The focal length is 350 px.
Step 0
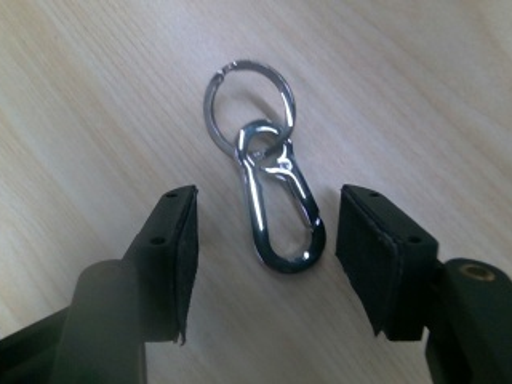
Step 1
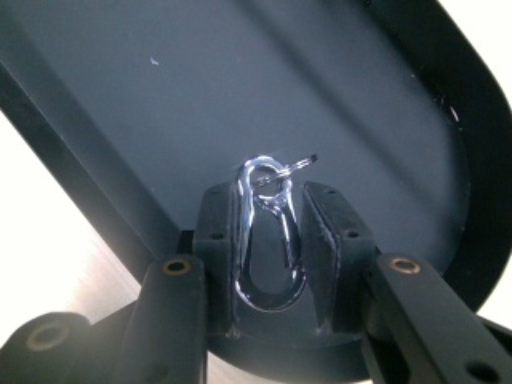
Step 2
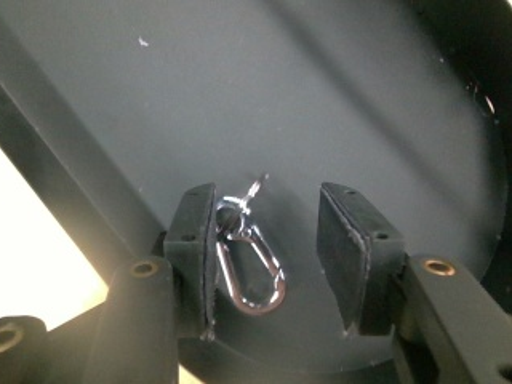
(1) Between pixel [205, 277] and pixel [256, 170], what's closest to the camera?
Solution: Pixel [205, 277].
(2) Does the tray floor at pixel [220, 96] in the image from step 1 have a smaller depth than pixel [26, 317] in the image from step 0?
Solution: No.
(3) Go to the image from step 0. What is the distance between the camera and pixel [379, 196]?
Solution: ~3.5 inches.
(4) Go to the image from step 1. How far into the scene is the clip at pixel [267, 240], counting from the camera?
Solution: ~6.3 inches.
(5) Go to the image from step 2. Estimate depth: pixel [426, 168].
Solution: ~5.6 inches.
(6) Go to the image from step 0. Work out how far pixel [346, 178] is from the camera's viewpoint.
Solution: ~4.5 inches.
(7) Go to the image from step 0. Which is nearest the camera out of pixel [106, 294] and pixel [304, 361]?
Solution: Pixel [106, 294].
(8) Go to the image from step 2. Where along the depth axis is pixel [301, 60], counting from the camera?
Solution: ~5.5 inches.
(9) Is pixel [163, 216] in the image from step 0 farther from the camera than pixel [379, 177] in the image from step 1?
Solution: No.
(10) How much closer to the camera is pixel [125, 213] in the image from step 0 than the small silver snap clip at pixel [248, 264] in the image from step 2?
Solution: 1.0 inches.
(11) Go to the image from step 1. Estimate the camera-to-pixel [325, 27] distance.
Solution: ~6.4 inches.
